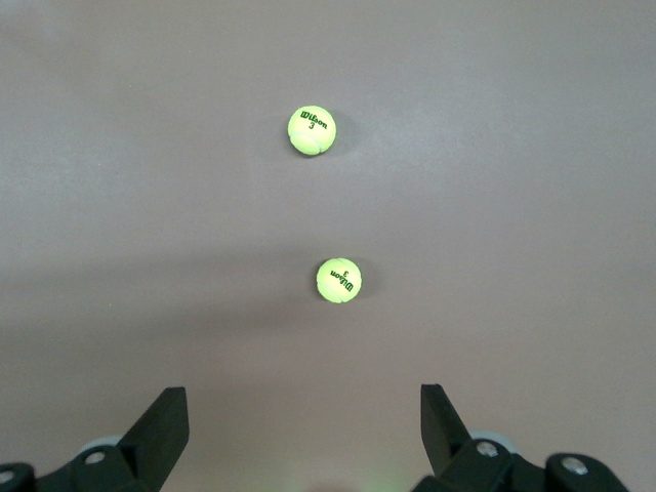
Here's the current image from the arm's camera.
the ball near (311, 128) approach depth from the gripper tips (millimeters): 409
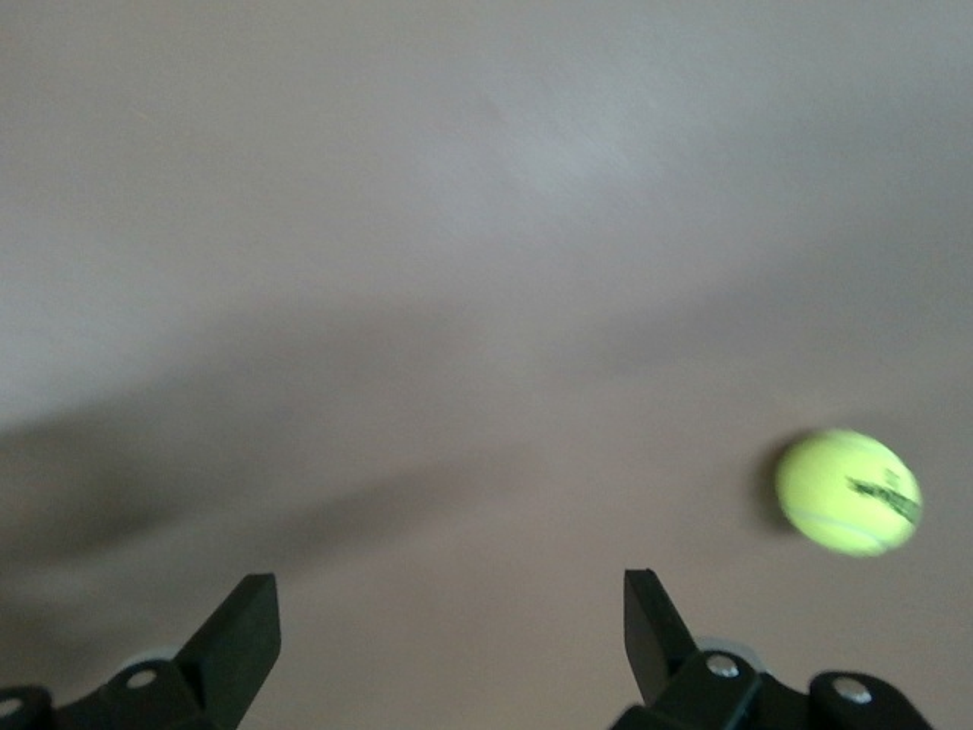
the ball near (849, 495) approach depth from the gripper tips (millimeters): 151
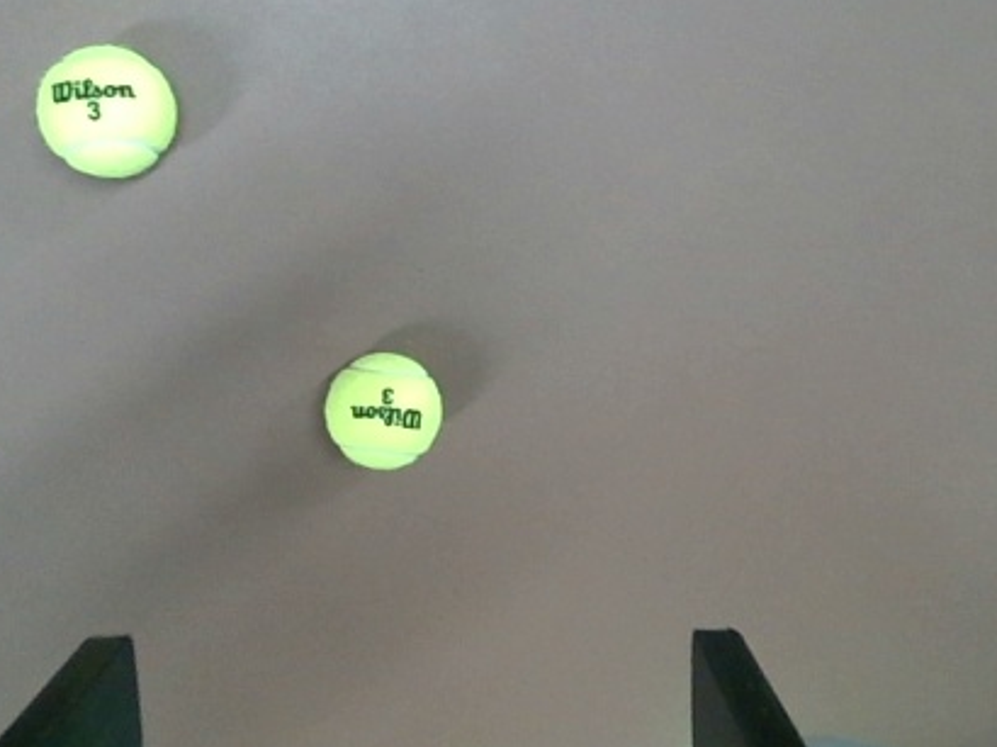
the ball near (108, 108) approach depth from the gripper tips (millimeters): 325
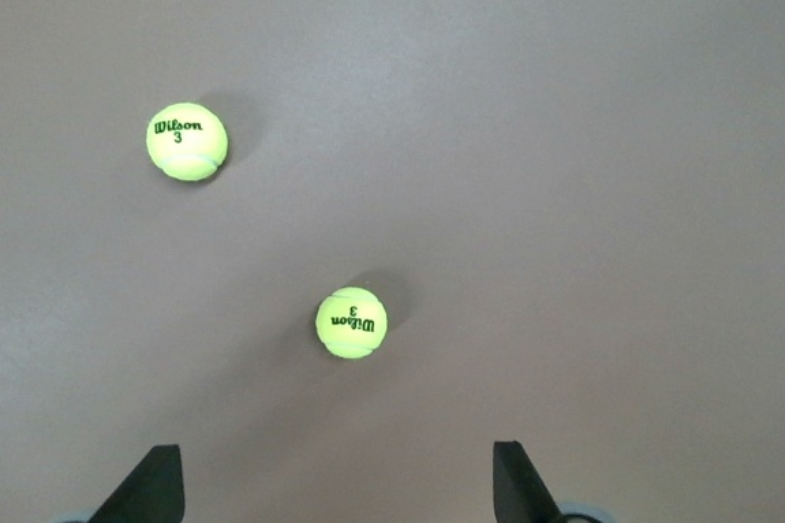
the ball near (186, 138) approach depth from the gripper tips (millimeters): 303
